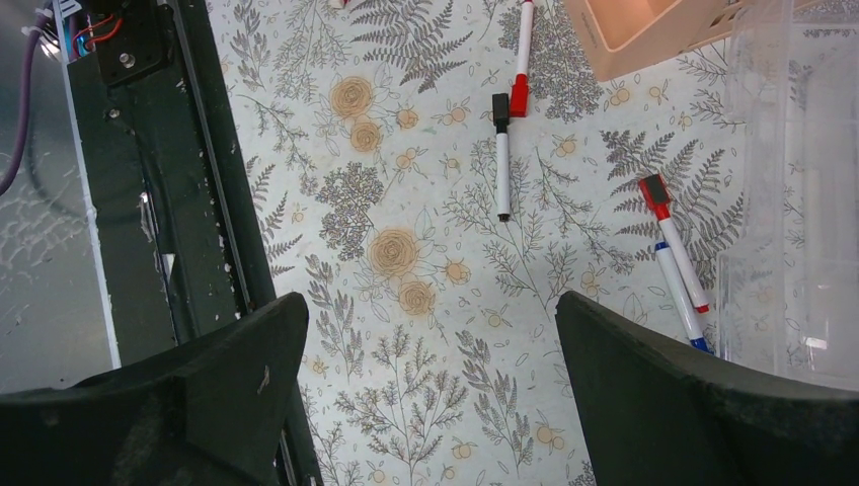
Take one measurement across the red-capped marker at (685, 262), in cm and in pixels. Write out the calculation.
Actual size ≈ 10.4 cm
Edge pixels: (648, 177), (706, 310)
Apparent size = √((706 - 648)² + (310 - 177)²) = 145 px
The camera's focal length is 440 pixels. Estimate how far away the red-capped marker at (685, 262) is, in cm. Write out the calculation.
Depth = focal length × actual size / apparent size = 440 × 10.4 / 145 = 31.6 cm
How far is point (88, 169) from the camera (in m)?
0.424
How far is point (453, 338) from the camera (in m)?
0.341
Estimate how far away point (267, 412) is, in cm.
11.4
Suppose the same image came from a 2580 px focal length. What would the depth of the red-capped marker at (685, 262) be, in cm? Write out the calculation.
Depth = focal length × actual size / apparent size = 2580 × 10.4 / 145 = 185.0 cm
